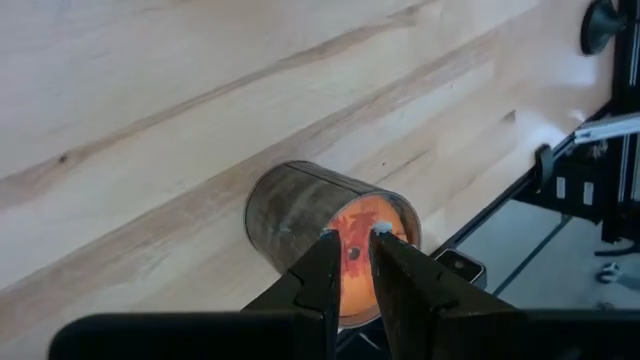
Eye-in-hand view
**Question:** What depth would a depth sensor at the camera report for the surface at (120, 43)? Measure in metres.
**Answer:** 0.163m

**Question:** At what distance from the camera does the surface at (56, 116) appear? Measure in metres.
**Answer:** 0.155m

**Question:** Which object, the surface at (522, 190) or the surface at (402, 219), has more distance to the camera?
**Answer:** the surface at (522, 190)

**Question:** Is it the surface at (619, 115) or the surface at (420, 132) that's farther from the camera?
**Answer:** the surface at (619, 115)

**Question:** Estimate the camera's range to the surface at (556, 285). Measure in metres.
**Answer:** 2.115m

